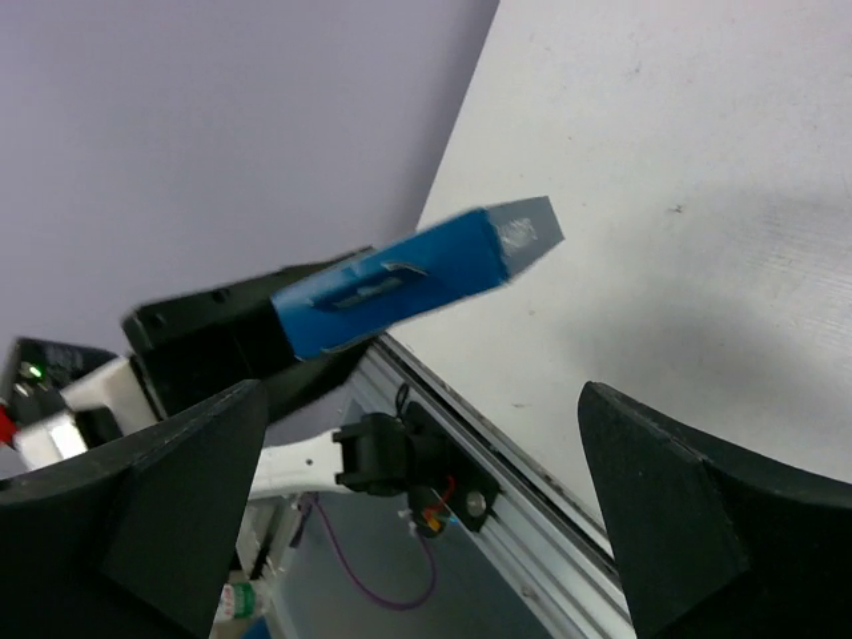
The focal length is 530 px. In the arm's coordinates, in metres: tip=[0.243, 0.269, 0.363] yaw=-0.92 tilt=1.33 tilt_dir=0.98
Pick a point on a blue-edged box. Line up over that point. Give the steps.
Blue-edged box: pixel (474, 252)
Spot straight below the gripper: (837, 437)
Offset right in the picture ≈ -0.021 m
Offset up in the picture ≈ 0.060 m
Picture right, in the arm's axes = (cos(yaw), sin(yaw)) = (cos(-0.92), sin(-0.92)) = (0.606, -0.796)
Picture up, in the arm's axes = (-sin(yaw), cos(yaw)) = (0.796, 0.606)
Move = offset right * picture right + offset up * picture up = -0.021 * (0.606, -0.796) + 0.060 * (0.796, 0.606) = (0.035, 0.053) m
Goal = tip + move = (0.243, 0.269) + (0.035, 0.053) = (0.278, 0.322) m
Length of the move = sqrt(0.035^2 + 0.053^2) = 0.064 m
Lined up before the move (within 0.02 m)? 0.064 >= 0.02, so no
